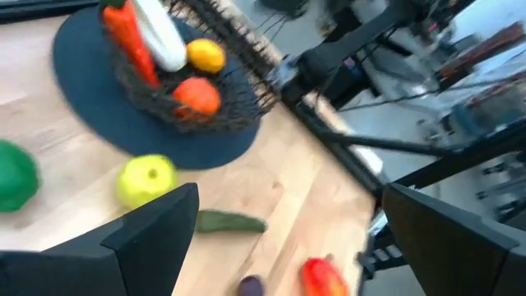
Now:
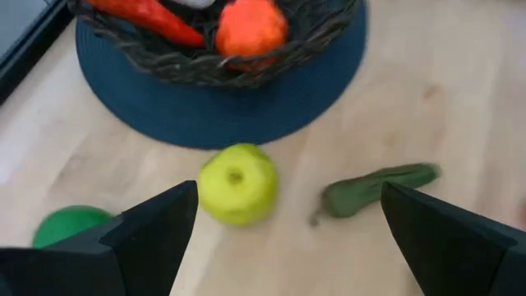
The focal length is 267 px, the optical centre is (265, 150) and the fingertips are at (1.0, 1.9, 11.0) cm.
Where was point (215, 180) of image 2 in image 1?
[139, 170]
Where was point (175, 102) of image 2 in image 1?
[119, 112]
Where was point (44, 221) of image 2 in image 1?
out of view
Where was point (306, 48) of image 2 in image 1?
[227, 123]
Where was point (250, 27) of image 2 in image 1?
[200, 96]
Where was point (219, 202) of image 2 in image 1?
[136, 184]
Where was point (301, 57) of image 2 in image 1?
[220, 127]
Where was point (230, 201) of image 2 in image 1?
[143, 186]
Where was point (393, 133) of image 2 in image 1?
[249, 197]
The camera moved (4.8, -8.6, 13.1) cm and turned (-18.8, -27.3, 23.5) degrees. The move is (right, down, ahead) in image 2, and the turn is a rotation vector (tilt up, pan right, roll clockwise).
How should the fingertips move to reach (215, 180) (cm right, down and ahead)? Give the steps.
In image 1: (139, 170)
Lens distortion: small
With the camera's turn undone = (139, 170) rotated by (18.8, 27.3, -23.5) degrees = (271, 104)
Shift in y = 104 - 180 = -76 px
Pixels from centre = 104 - 150 = -46 px
Depth = (focal length * move down - pixels from centre * move ahead) / shift = (267 * (-8.6) - (-46) * 13.1) / (-76) = (-2296.2 - (-602.6)) / (-76) = -1693.6 / (-76) = 22.3 cm
Right of the camera = (x - centre x) * depth / focal length = (215 - 265) * 22.3 / 267 = -4.2 cm
Down from the camera = (y - centre y) * depth / focal length = (180 - 150) * 22.3 / 267 = 2.5 cm
From the fingertips = (right, down, depth) - fingertips = (-4.2, 2.5, 22.3) - (1.0, 1.9, 11.0) = (-5.2, 0.6, 11.3) cm
Is that point where the fingertips would close? no
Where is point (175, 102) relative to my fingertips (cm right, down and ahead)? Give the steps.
In image 1: (119, 112)
Lens distortion: small
With the camera's turn undone = (119, 112) rotated by (18.8, 27.3, -23.5) degrees = (232, 63)
Shift in x = 232 - 175 = 57 px
Pixels from centre = 232 - 265 = -33 px
Depth = (focal length * move right - pixels from centre * move ahead) / shift = (267 * 4.8 - (-33) * 13.1) / 57 = (1281.6 - (-432.3)) / 57 = 1713.9 / 57 = 30.1 cm
Right of the camera = (x - centre x) * depth / focal length = (175 - 265) * 30.1 / 267 = -10.1 cm
Down from the camera = (y - centre y) * depth / focal length = (102 - 150) * 30.1 / 267 = -5.4 cm
From the fingertips = (right, down, depth) - fingertips = (-10.1, -5.4, 30.1) - (1.0, 1.9, 11.0) = (-11.1, -7.3, 19.1) cm
Is that point where the fingertips would close? no
